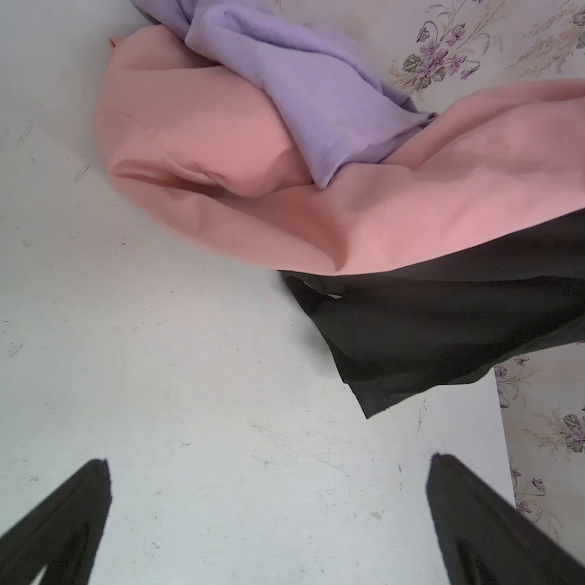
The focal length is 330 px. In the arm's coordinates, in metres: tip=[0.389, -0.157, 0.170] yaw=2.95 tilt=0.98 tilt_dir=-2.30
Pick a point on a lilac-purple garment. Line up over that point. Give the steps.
Lilac-purple garment: pixel (351, 118)
Going straight down, the gripper lands at: (118, 442)
Gap right in the picture: about 0.064 m
Gap up in the picture: about 0.165 m
Picture right, in the arm's axes = (cos(yaw), sin(yaw)) = (cos(2.95), sin(2.95)) = (-0.982, 0.190)
Picture up, in the arm's axes = (-sin(yaw), cos(yaw)) = (-0.190, -0.982)
Move = gap right * picture right + gap up * picture up = 0.064 * (-0.982, 0.190) + 0.165 * (-0.190, -0.982) = (-0.094, -0.150) m
Target = tip + move = (0.389, -0.157) + (-0.094, -0.150) = (0.295, -0.307) m
Distance to move = sqrt((-0.094)^2 + (-0.150)^2) = 0.177 m
Lined up to begin with (within 0.02 m)? 0.177 >= 0.02, so no
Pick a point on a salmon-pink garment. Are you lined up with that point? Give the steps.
Salmon-pink garment: pixel (539, 149)
Going straight down, the gripper lands at: (118, 442)
Gap right in the picture: about 0.123 m
Gap up in the picture: about 0.131 m
Picture right, in the arm's axes = (cos(yaw), sin(yaw)) = (cos(2.95), sin(2.95)) = (-0.982, 0.190)
Picture up, in the arm's axes = (-sin(yaw), cos(yaw)) = (-0.190, -0.982)
Move = gap right * picture right + gap up * picture up = 0.123 * (-0.982, 0.190) + 0.131 * (-0.190, -0.982) = (-0.146, -0.105) m
Target = tip + move = (0.389, -0.157) + (-0.146, -0.105) = (0.243, -0.262) m
Distance to move = sqrt((-0.146)^2 + (-0.105)^2) = 0.180 m
Lined up (within 0.02 m)? 0.180 >= 0.02, so no
